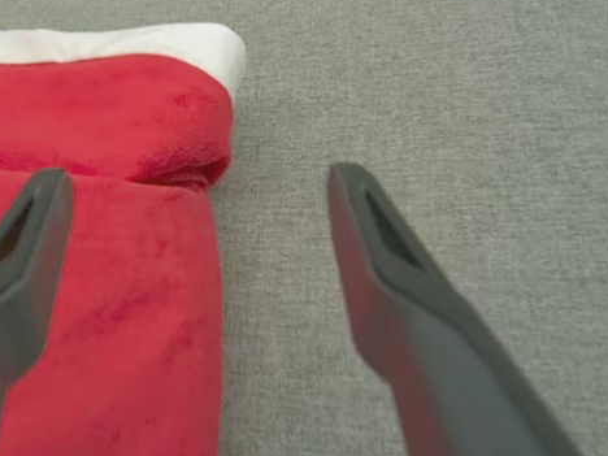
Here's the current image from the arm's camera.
Prompt: Which has more distance from the camera: pixel (425,399) or pixel (534,328)?
Response: pixel (534,328)

Prompt: Which has more distance from the camera: pixel (324,112) or pixel (583,231)?
Response: pixel (324,112)

Prompt: Which has more distance from the camera: pixel (426,408) or the white waistband near (87,42)?
Response: the white waistband near (87,42)

Prompt: what depth is pixel (0,103) at
Response: about 181 mm

